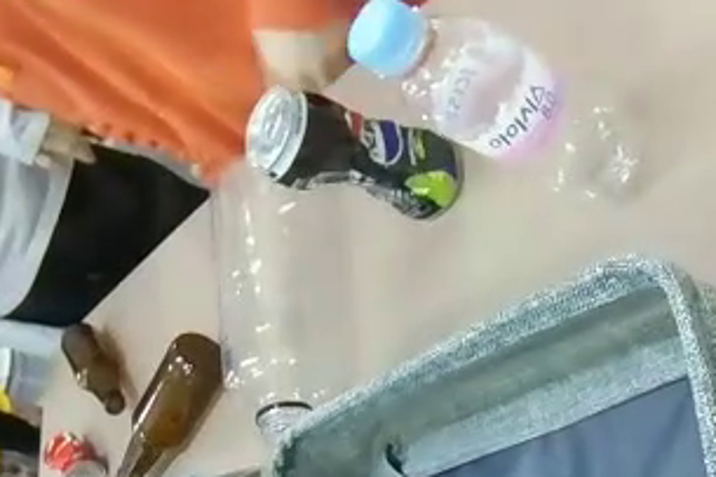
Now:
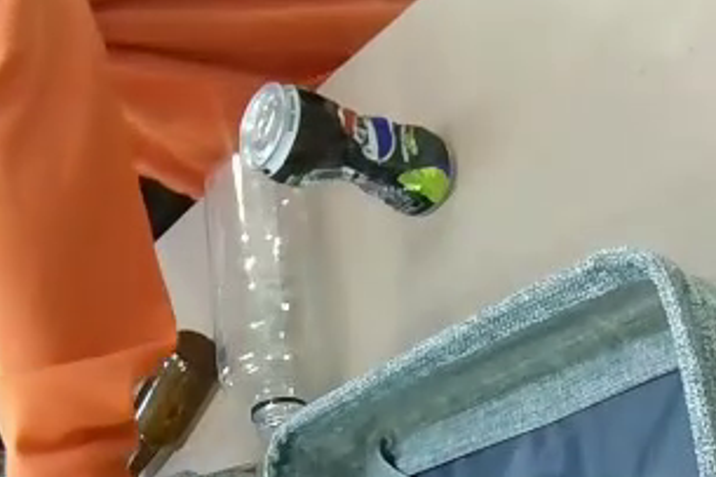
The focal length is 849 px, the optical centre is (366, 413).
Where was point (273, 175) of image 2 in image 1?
[279, 178]
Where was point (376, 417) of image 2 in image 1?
[382, 422]
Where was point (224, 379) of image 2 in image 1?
[228, 383]
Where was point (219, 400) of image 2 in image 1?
[223, 404]
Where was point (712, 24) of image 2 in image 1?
out of view
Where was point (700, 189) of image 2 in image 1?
[710, 194]
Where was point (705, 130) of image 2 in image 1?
[715, 135]
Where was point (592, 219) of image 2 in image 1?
[601, 224]
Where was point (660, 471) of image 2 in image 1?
out of view
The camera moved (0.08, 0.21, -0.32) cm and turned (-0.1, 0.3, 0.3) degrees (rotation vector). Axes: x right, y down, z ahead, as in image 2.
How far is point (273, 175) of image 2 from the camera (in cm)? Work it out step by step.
Match in image 1: (279, 178)
Lens distortion: too large to triangulate
Estimated depth ≈ 48.6 cm
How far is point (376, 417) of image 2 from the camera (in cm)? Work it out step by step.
Match in image 1: (382, 422)
Lens distortion: small
With the camera's turn undone = (382, 422) rotated by (0.1, -0.3, -0.3) degrees = (378, 420)
Parallax in y = 420 - 417 = 3 px, too small to triangulate
Estimated depth ≈ 48.6 cm
